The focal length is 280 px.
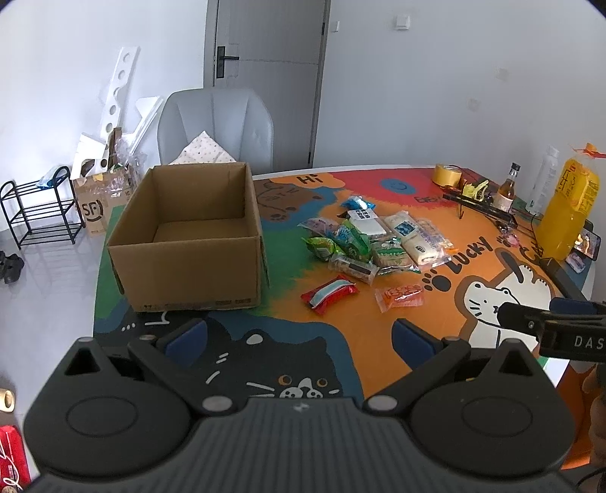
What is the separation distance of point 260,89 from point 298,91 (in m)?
0.304

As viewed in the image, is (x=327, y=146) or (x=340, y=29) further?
(x=327, y=146)

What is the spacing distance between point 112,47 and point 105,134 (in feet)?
2.007

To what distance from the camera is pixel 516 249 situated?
489 millimetres

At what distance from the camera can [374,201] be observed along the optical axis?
0.576 meters

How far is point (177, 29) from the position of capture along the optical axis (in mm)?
1258

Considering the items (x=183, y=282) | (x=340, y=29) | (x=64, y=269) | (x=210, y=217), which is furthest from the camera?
(x=340, y=29)

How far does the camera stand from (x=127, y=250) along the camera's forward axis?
23.2 centimetres

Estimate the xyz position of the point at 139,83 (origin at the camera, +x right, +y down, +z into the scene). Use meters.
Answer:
(-1.048, -1.108, 1.367)

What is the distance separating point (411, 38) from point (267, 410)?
5.244ft

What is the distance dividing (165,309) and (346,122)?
180.0cm

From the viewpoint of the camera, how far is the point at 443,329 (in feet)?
1.031

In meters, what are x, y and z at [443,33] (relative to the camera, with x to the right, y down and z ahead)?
(0.656, -1.007, 0.858)

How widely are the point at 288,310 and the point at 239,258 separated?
97mm

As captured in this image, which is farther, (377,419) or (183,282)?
(183,282)

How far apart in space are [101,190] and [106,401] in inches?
72.76

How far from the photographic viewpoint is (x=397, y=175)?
732 millimetres

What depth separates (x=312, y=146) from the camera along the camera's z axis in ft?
7.352

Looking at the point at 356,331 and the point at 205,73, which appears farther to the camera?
the point at 205,73

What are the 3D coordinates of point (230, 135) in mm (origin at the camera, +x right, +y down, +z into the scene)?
(-292, -496, 1088)

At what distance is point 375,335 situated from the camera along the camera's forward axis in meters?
0.304

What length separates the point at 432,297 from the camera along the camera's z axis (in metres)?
0.359

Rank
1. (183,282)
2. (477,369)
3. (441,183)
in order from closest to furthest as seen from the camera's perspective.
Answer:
(477,369) → (183,282) → (441,183)
